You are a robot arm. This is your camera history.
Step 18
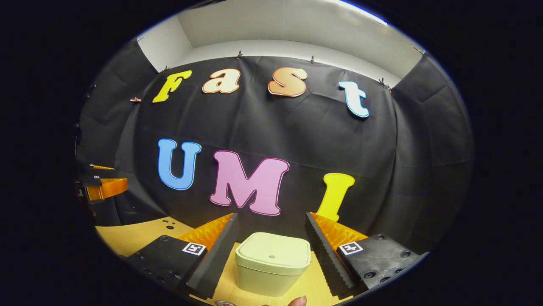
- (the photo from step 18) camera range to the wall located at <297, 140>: 59.6 cm
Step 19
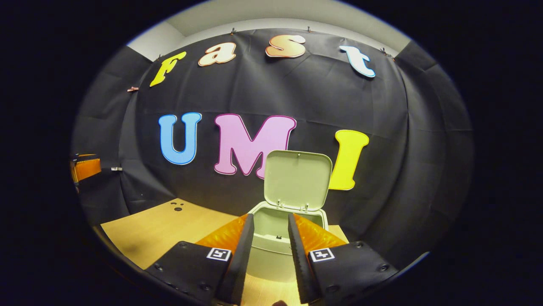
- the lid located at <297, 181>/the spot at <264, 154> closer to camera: the lid located at <297, 181>
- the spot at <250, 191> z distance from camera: 62.3 cm
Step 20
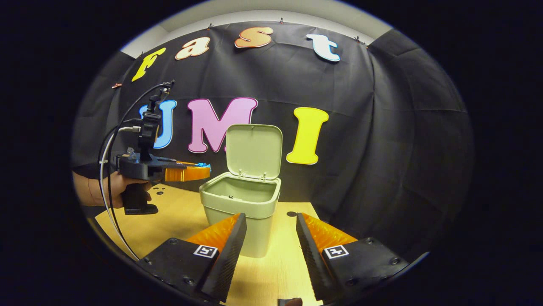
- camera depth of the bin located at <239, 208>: 27.7 cm
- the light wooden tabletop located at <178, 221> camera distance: 45.6 cm
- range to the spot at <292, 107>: 56.6 cm
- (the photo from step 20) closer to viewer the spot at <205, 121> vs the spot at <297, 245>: the spot at <297, 245>
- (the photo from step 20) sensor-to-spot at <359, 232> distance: 54.6 cm
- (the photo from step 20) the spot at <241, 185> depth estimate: 49.6 cm
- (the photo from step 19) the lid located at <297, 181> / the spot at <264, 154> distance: 22.1 cm
